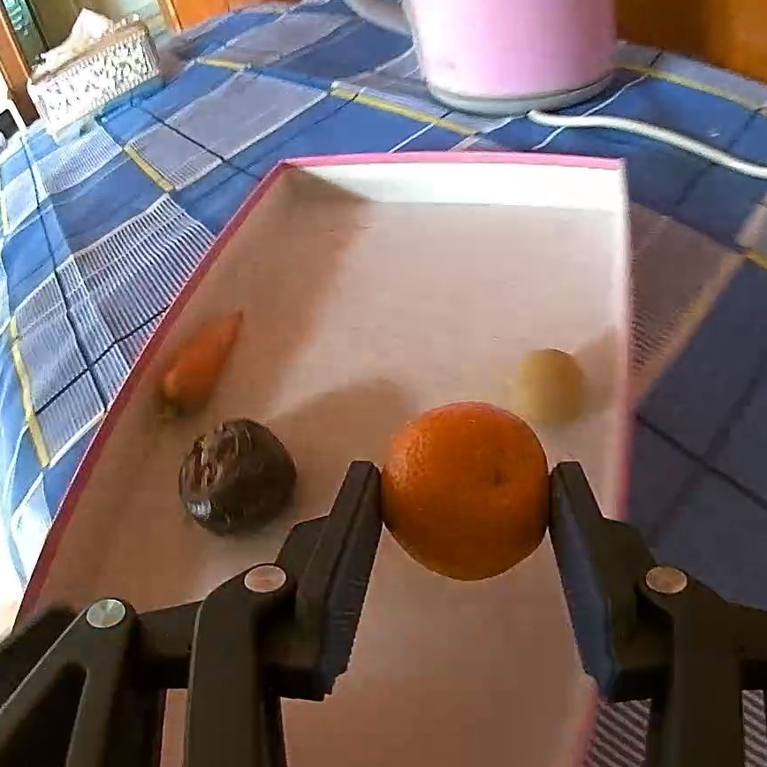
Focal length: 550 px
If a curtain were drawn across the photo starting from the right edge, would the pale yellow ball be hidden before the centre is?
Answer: Yes.
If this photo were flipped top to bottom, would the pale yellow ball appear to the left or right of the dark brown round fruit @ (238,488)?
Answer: Right.
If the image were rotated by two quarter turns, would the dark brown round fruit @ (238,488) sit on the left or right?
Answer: Right.
